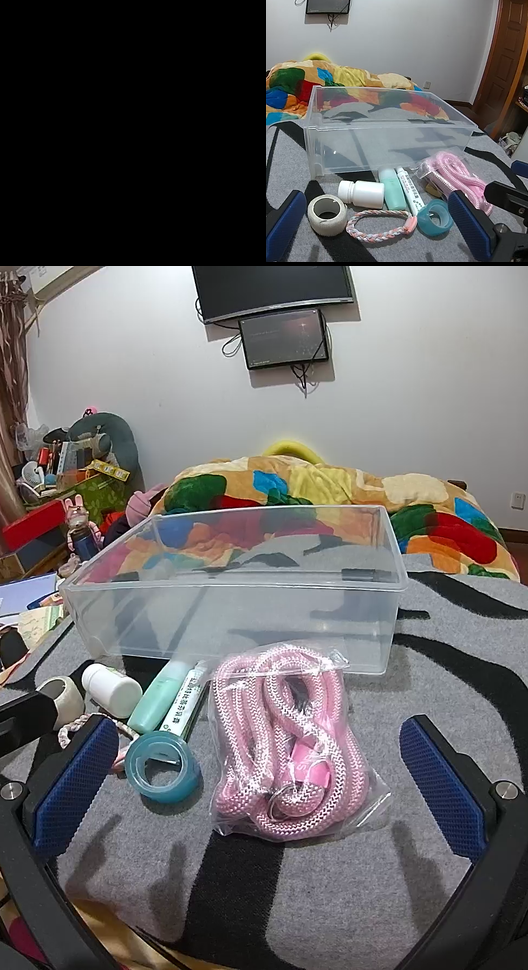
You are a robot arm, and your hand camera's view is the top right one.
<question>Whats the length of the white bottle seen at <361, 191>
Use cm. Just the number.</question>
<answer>4.9</answer>
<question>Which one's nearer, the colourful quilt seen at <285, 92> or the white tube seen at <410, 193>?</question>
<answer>white tube</answer>
